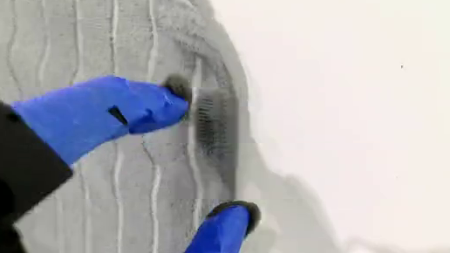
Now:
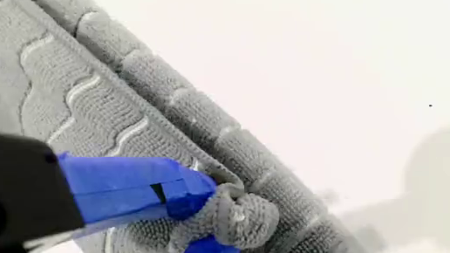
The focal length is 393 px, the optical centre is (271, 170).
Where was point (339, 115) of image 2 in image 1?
out of view
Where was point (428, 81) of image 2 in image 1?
out of view
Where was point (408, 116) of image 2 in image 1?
out of view
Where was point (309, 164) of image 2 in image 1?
out of view
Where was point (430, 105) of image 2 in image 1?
out of view
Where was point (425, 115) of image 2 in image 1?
out of view
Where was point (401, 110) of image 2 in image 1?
out of view
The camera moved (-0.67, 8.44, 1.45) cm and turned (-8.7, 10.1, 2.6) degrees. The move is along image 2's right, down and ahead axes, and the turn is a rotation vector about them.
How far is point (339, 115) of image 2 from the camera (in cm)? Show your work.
Same point in image 1: out of view, so can't triangulate
Estimated depth ~ 15.5 cm
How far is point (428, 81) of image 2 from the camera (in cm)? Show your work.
Same point in image 1: out of view, so can't triangulate
Estimated depth ~ 14.0 cm
